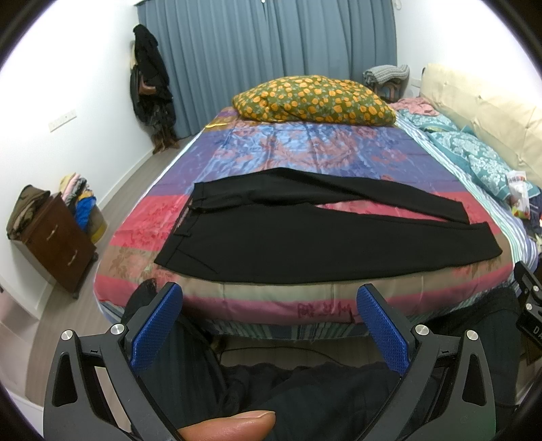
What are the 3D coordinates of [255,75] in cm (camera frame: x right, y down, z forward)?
(-15.4, -177.5, 202.8)

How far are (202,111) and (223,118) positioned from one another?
1.355 m

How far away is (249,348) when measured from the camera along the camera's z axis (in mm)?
662

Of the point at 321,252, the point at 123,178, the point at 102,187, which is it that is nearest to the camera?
the point at 321,252

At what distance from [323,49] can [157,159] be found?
7.771 feet

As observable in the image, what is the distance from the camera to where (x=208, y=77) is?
2.024 metres

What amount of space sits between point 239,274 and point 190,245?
0.477 ft

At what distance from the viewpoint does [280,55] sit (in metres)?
1.842

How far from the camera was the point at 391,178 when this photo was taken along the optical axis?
0.618 meters

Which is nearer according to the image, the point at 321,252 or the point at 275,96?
the point at 321,252

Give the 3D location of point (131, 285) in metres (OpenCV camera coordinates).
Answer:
(-0.314, 0.140, 0.389)

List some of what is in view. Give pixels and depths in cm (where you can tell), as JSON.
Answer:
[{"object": "yellow-flowered pillow", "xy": [314, 98], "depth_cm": 100.2}, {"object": "colourful patterned cover", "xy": [304, 149], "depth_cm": 81.0}, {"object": "brown nightstand", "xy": [58, 237]}]

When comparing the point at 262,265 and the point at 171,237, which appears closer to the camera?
the point at 262,265

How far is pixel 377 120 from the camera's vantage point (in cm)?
98.7

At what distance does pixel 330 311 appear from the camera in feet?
1.147

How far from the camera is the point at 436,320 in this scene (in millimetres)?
416

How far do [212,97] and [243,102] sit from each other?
1440 millimetres

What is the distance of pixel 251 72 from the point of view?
1999 mm
